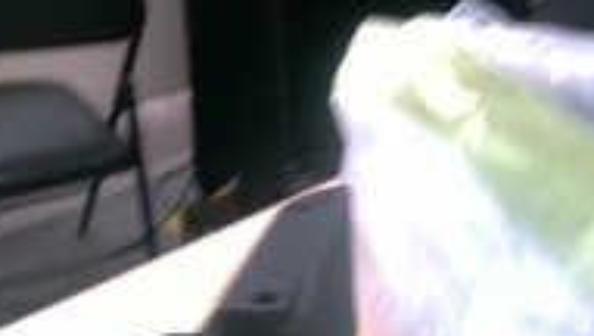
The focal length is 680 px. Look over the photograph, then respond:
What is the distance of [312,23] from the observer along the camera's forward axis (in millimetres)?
1734

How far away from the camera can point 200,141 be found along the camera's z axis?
1712 mm

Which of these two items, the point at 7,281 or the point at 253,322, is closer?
the point at 253,322

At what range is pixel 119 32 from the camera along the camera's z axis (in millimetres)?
1243

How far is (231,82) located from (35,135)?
19.59 inches

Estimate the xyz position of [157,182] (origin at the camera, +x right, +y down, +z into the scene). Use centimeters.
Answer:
(-39.0, 4.3, 207.5)

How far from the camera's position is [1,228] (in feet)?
5.907

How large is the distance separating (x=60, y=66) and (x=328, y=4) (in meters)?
0.624

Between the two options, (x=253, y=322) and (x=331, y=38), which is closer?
(x=253, y=322)

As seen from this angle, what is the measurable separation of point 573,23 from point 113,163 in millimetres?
1151

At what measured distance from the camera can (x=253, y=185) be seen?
1867mm

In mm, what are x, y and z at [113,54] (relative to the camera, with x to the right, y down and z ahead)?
(-420, -267, 1734)

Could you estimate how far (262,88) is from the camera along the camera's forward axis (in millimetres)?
1742

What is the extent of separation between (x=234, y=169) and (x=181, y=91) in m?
0.334

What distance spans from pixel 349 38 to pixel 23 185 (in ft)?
2.621

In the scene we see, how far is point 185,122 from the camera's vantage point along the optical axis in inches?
82.55

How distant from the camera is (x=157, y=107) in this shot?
6.641ft

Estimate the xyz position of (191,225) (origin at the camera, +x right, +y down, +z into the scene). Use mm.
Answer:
(-260, 150, 1823)

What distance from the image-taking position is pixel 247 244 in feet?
2.046

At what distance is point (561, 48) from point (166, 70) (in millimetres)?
1836
